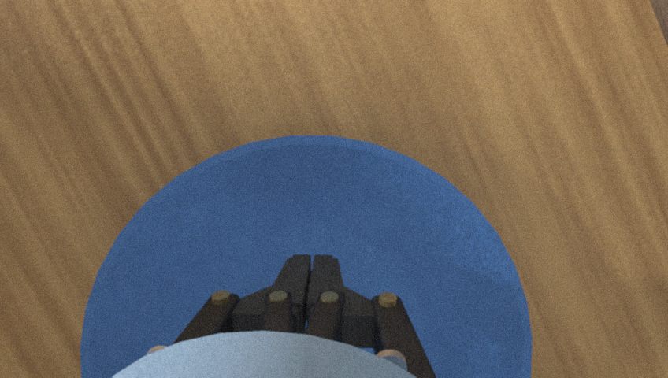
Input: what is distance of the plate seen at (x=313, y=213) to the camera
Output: Roughly 0.144 meters
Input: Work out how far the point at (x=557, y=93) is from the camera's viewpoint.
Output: Roughly 0.152 meters
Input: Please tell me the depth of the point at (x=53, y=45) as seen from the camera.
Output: Roughly 0.142 meters
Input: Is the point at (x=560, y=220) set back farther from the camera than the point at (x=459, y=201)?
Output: Yes
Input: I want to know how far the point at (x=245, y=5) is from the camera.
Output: Roughly 0.144 meters
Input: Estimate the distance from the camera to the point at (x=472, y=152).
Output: Roughly 0.152 meters
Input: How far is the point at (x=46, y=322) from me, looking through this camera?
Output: Roughly 0.149 meters
